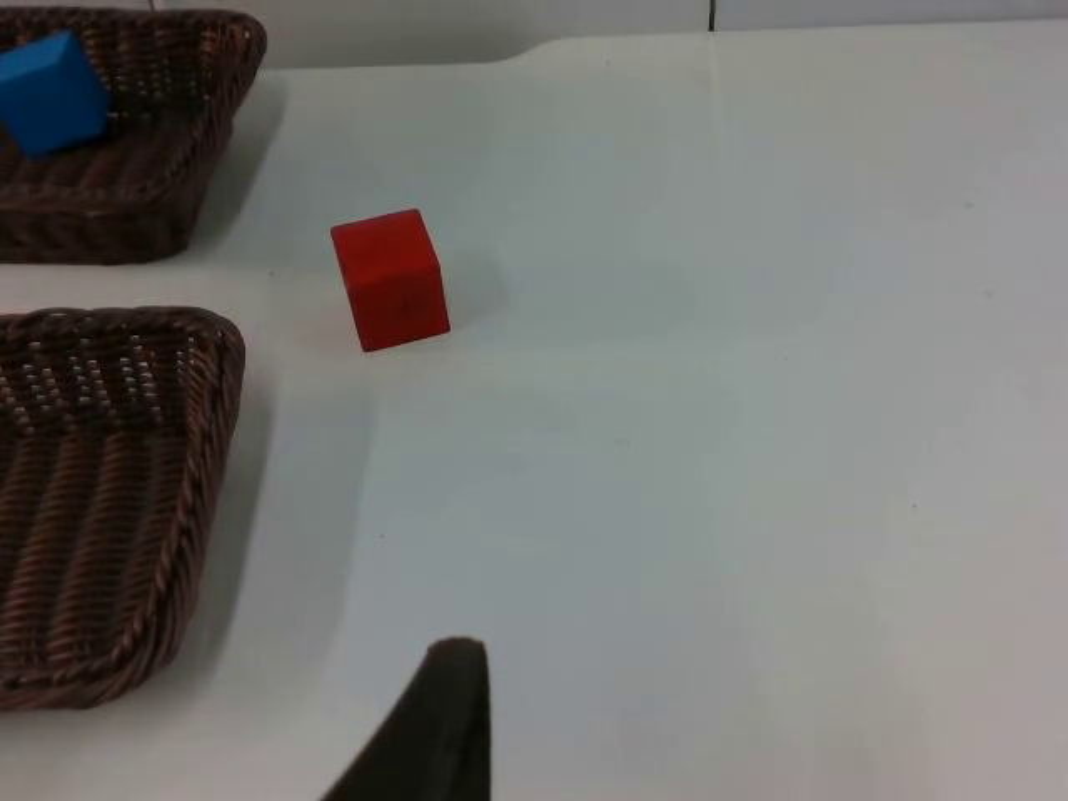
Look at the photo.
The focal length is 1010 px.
Q1. Reading this photo left to right like a line of text, which comes first, the red cube near <391, 271> or the blue cube near <54, 99>?
A1. The blue cube.

Q2. If the blue cube near <54, 99> stays put and the red cube near <391, 271> is nudged so they touch, which way is the red cube near <391, 271> nudged, right or left, as the camera sees it?
A2. Left.

